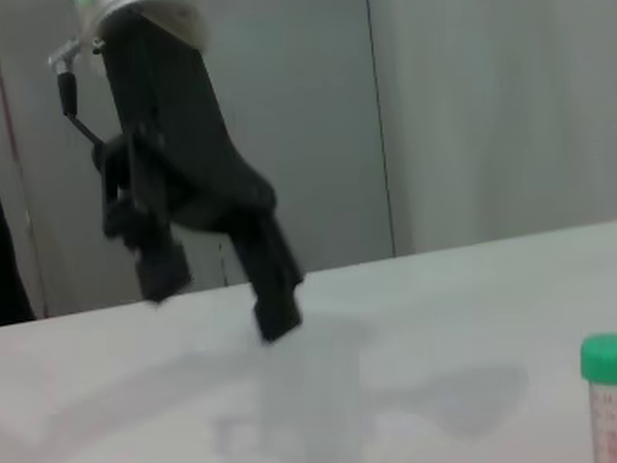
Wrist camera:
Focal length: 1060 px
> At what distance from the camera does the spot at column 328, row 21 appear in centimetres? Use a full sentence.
From the lens, the spot at column 328, row 21 is about 208cm away.
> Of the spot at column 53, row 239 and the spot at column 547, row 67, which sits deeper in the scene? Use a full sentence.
Measured from the camera, the farther of the spot at column 53, row 239 and the spot at column 547, row 67 is the spot at column 53, row 239.
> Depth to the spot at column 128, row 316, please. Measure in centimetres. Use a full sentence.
The distance between the lens and the spot at column 128, row 316 is 81cm.
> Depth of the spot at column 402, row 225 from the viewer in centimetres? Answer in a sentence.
The distance between the camera and the spot at column 402, row 225 comes out to 209cm.
